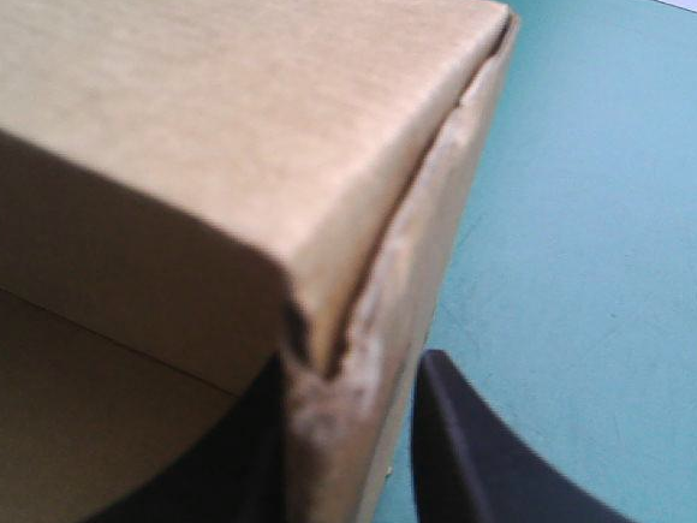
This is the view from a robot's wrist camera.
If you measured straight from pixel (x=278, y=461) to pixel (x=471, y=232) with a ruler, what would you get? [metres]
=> 0.240 meters
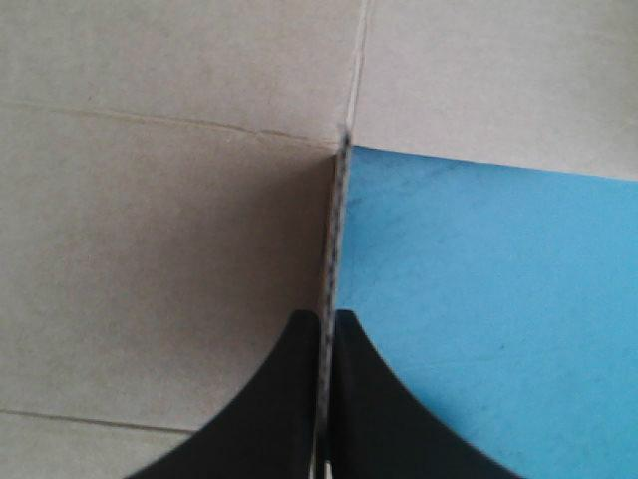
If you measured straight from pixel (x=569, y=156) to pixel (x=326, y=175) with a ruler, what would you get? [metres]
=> 0.098 meters
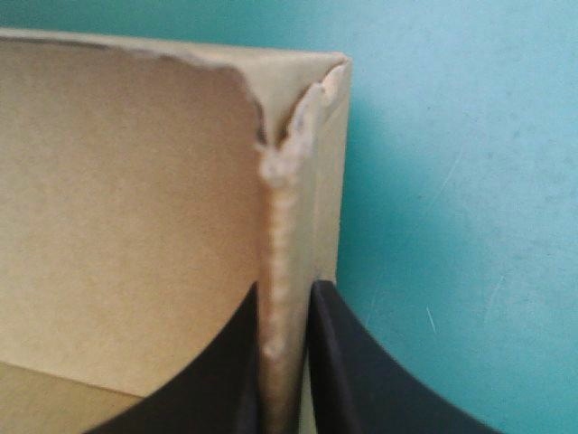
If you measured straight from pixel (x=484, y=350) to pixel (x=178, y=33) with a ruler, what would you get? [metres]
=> 0.206 meters
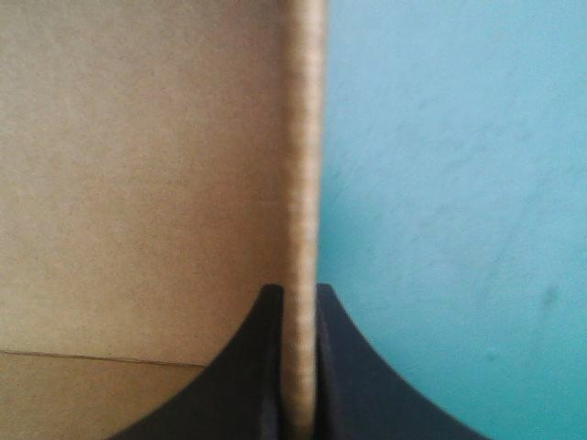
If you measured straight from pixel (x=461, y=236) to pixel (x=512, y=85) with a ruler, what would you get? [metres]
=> 0.071 meters
